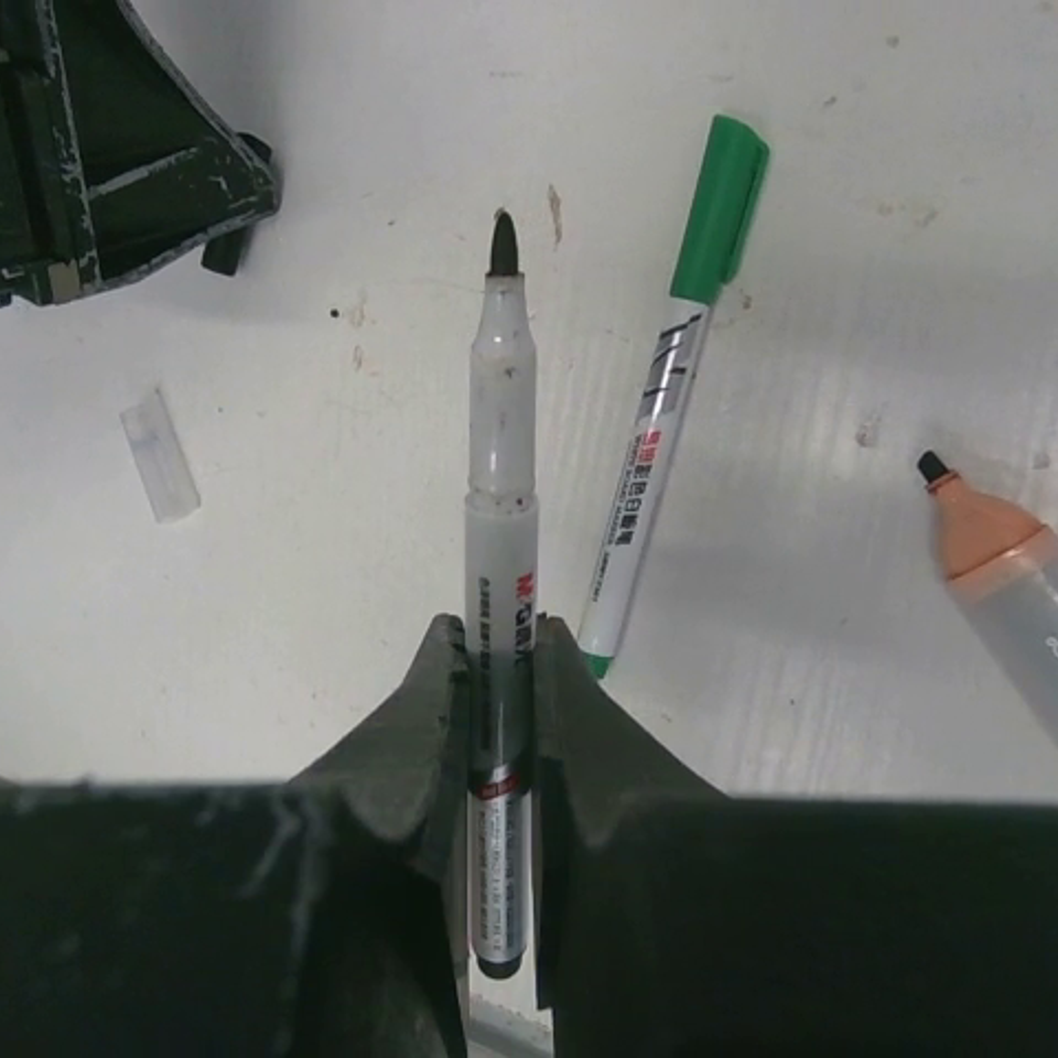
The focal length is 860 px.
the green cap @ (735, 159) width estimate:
1.4 cm
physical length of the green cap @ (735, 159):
4.0 cm
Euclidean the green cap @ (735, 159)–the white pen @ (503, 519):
13.1 cm
